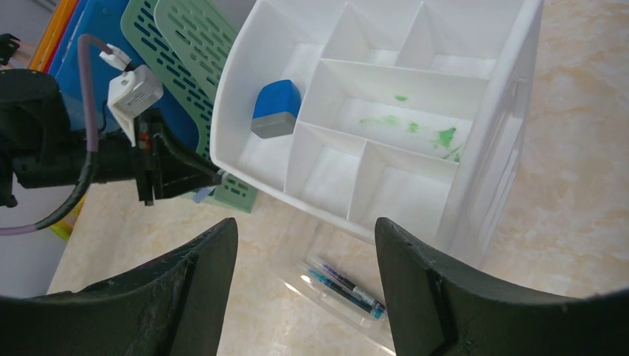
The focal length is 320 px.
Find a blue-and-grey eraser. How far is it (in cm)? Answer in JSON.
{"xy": [278, 104], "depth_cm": 30.0}
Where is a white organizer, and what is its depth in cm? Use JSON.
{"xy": [409, 70], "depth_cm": 20.7}
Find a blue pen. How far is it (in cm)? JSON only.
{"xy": [322, 278], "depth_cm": 45.6}
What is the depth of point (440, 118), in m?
0.239
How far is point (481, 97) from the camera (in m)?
0.194
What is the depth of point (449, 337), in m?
0.071
